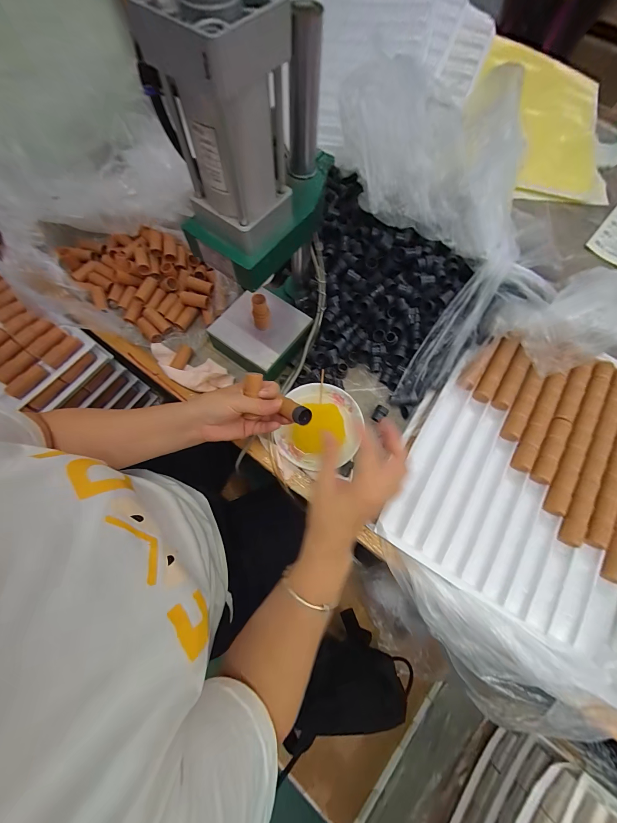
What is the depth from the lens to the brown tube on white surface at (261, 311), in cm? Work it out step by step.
Opposite edges: (256, 292), (264, 330)
Physical size parallel to the image plane: about 5.9 cm
Size in pixels = sqrt((264 - 256)^2 + (330 - 292)^2) = 39 px
Focal length: about 300 px
Distance from the camera = focal length * physical size / size in pixels = 300 * 5.9 / 39 = 45.4 cm
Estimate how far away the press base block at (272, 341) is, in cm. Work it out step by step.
Opposite edges: (227, 308), (295, 356)
Physical size parallel to the image plane: about 13.8 cm
Size in pixels = sqrt((295 - 227)^2 + (356 - 308)^2) = 83 px
Distance from the camera = focal length * physical size / size in pixels = 300 * 13.8 / 83 = 49.9 cm
